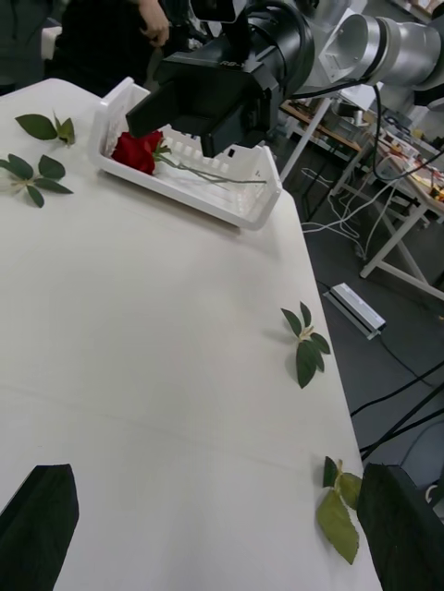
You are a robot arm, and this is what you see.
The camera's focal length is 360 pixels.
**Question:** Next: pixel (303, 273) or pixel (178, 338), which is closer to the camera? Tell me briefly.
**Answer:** The nearer one is pixel (178, 338).

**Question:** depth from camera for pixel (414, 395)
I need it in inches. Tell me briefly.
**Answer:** 80.5 in, roughly.

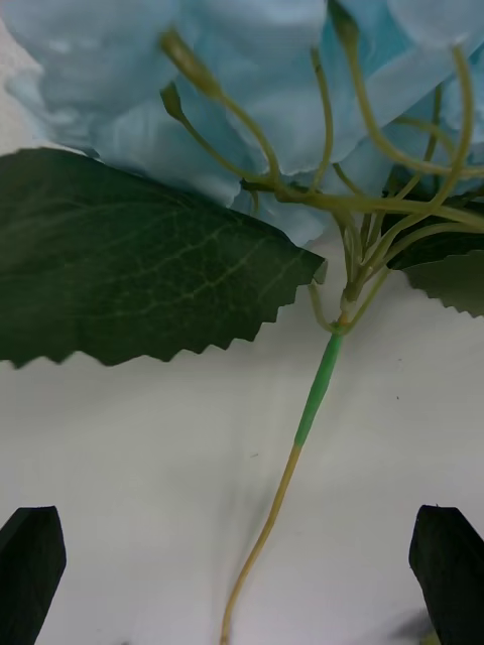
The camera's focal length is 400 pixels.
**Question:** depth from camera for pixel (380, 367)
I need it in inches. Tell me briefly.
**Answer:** 6.1 in, roughly.

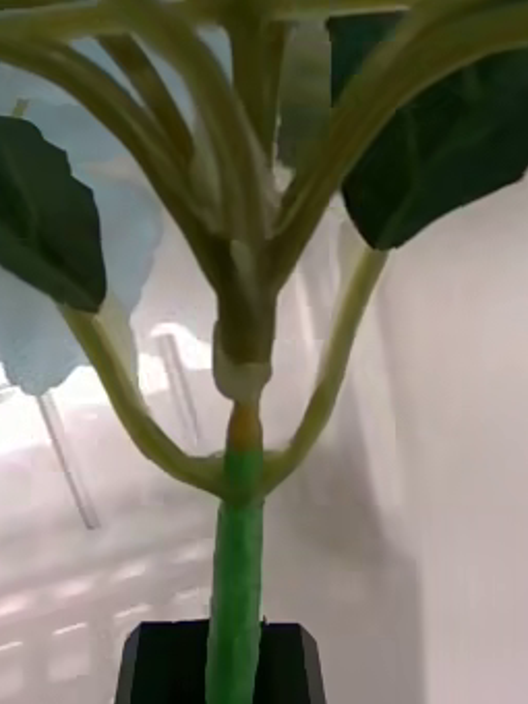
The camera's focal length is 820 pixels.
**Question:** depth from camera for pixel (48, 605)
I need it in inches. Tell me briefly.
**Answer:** 13.4 in, roughly.

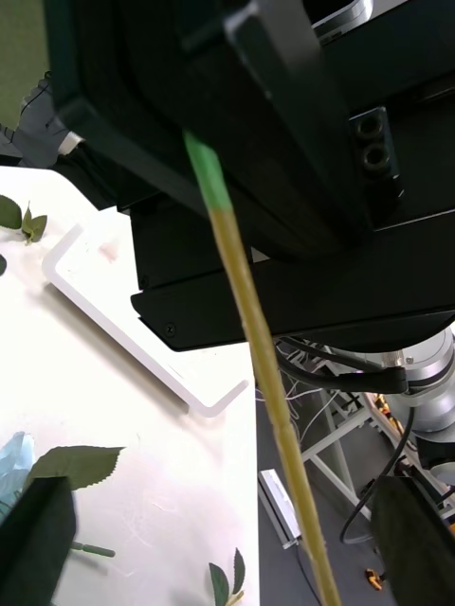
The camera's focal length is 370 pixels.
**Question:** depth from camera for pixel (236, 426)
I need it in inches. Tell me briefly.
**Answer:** 29.0 in, roughly.

